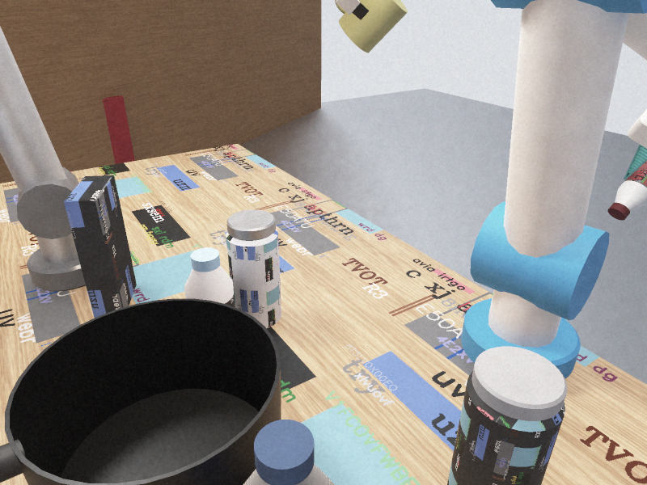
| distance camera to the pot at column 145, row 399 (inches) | 19.8 |
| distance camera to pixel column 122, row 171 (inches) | 43.8 |
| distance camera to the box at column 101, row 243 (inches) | 22.7 |
